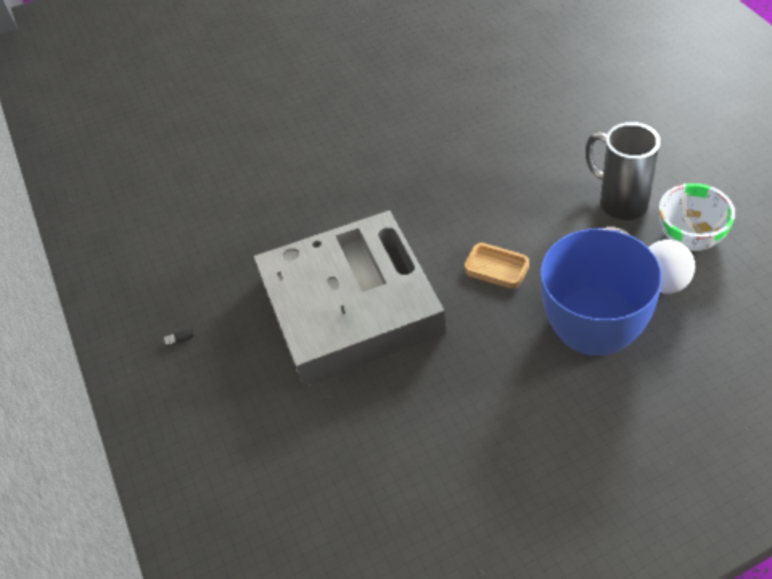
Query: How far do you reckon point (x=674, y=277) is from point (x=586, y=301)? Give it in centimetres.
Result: 11.4 cm
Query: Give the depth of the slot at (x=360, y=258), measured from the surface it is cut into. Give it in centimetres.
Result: 2.1 cm
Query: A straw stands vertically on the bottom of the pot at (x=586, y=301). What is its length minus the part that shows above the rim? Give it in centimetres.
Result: 9.1 cm
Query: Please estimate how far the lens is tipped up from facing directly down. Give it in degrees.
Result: 40°
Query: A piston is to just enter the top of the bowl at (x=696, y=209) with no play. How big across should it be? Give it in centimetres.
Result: 8.8 cm
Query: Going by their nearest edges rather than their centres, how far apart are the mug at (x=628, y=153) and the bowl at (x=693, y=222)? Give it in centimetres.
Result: 2.3 cm
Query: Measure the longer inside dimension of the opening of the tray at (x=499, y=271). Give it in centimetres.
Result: 6.9 cm
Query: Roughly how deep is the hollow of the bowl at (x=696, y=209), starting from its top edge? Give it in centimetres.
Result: 4.4 cm
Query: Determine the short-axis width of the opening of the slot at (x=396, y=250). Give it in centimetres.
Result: 2.4 cm
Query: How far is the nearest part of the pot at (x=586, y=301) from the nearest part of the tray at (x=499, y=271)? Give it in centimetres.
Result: 5.1 cm
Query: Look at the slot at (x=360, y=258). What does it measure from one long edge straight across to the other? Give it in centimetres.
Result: 3.2 cm
